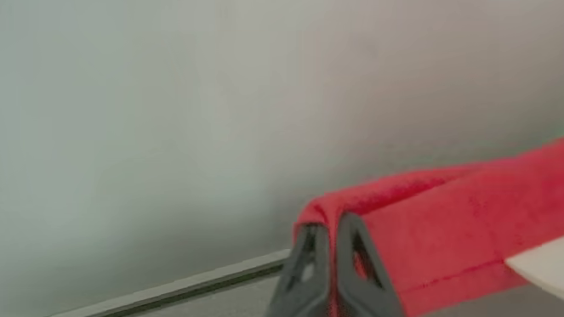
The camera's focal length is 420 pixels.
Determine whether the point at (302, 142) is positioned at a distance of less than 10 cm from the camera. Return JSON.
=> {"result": false}
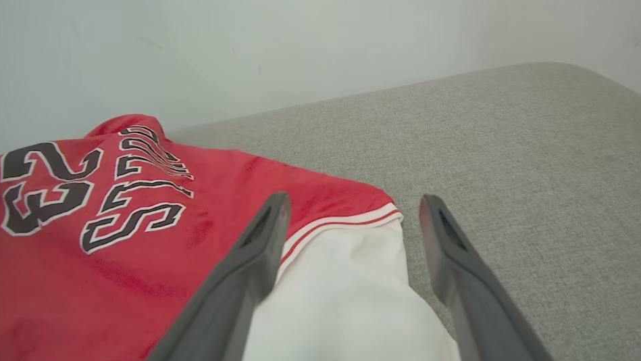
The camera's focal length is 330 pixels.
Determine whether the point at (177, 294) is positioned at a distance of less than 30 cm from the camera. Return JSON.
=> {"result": true}
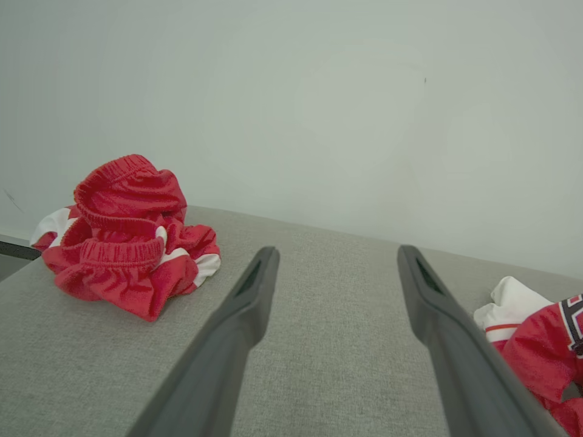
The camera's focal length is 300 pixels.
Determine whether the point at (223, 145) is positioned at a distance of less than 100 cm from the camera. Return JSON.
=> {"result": true}
